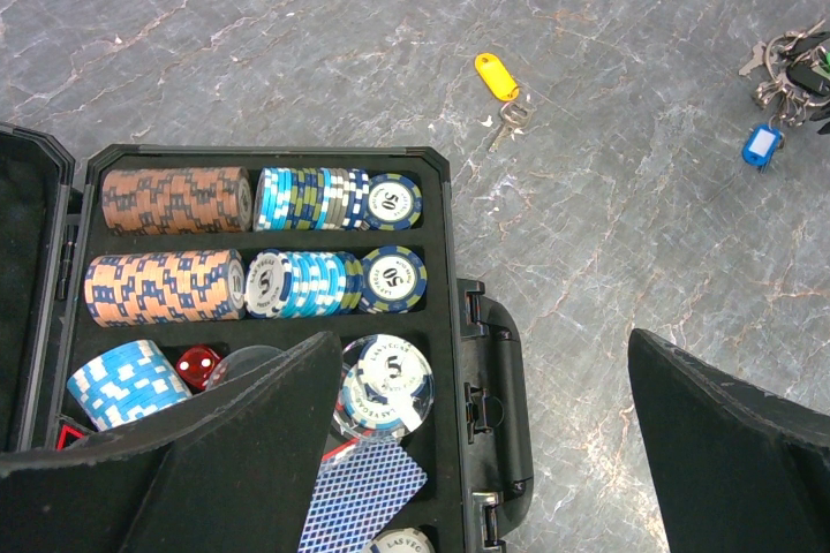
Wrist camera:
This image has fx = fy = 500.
the yellow-tagged key left/right from fingers ... Right by 0.2 in
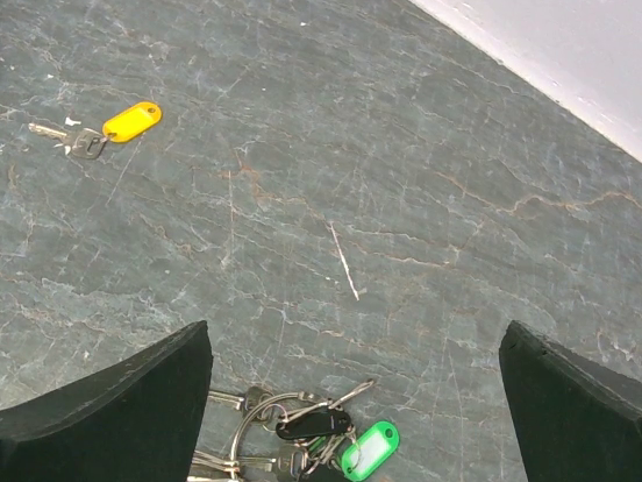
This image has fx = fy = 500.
the loose-looking silver key at (86, 141) left/right from fingers ... Left by 8.0 in
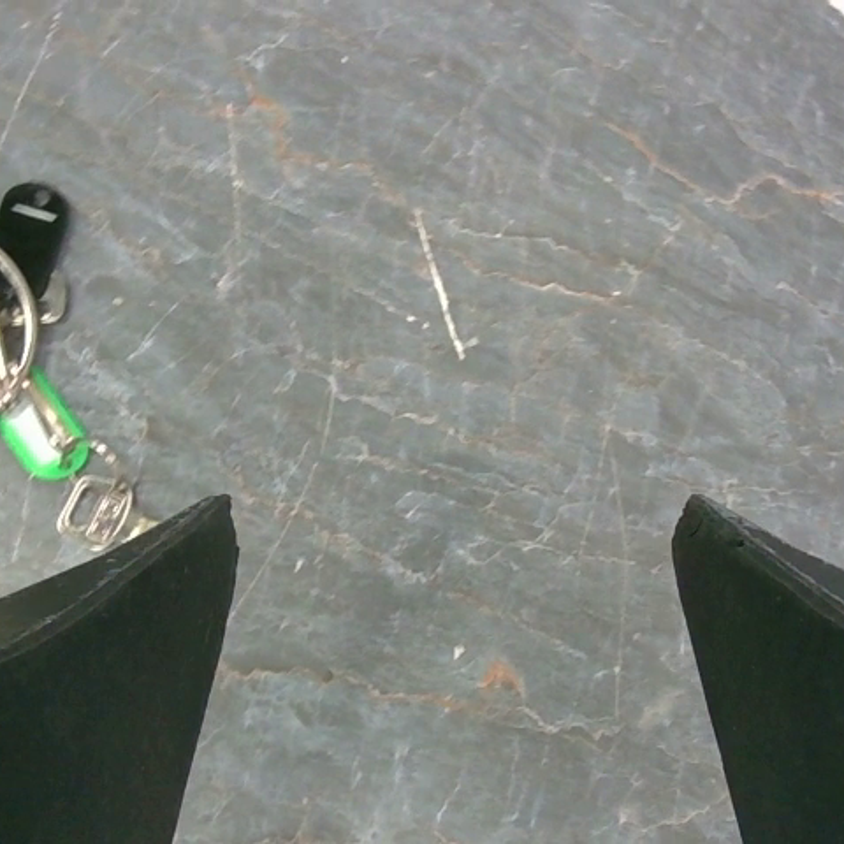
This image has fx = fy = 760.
the green-tagged key left/right from fingers ... Left by 5.7 in
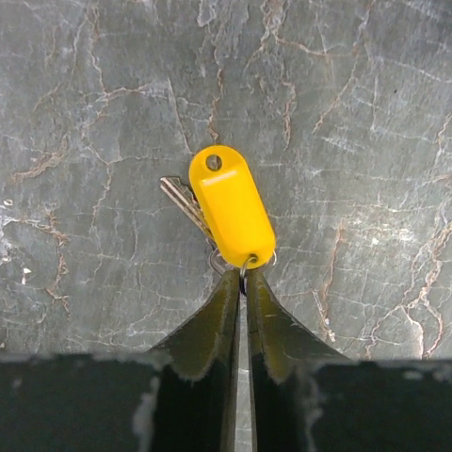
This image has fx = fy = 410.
the loose-looking silver key at (175, 188) left/right from fingers ... Left by 1.0 in
